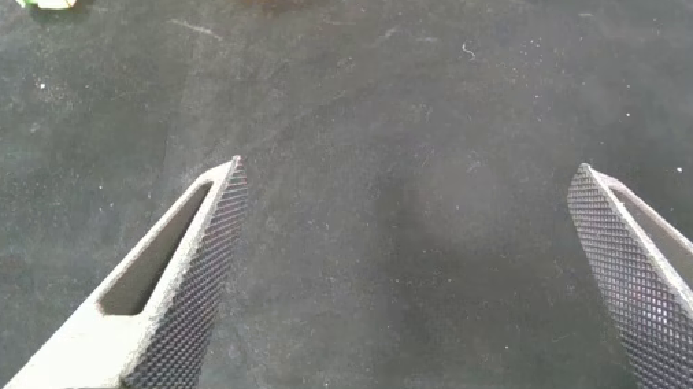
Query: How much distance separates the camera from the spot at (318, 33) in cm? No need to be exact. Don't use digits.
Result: twenty-five centimetres
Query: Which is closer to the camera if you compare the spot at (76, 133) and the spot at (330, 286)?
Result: the spot at (330, 286)
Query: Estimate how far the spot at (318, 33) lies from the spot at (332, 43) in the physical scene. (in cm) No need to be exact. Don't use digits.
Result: one centimetre
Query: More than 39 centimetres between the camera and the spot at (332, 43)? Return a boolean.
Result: false
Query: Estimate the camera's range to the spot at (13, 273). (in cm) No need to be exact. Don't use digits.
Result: twenty centimetres
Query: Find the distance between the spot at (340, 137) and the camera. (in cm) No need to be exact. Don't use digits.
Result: twenty-two centimetres
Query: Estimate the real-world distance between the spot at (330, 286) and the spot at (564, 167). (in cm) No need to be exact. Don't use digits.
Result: thirteen centimetres
